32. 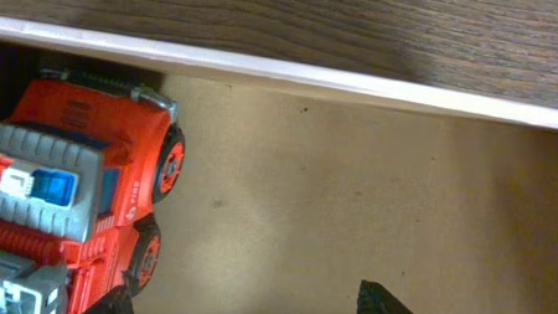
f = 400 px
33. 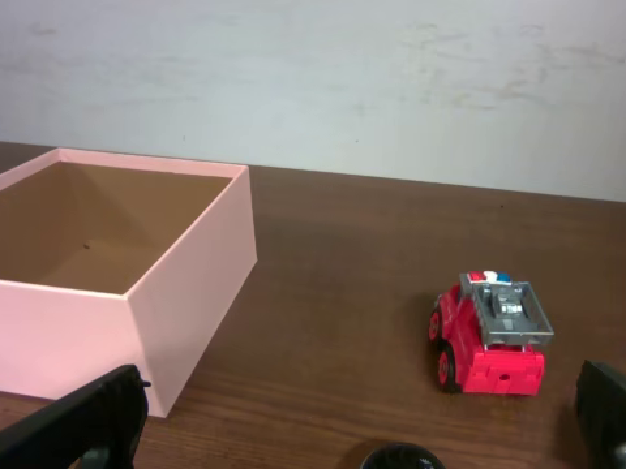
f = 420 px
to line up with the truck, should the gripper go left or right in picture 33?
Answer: right
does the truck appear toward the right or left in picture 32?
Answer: left
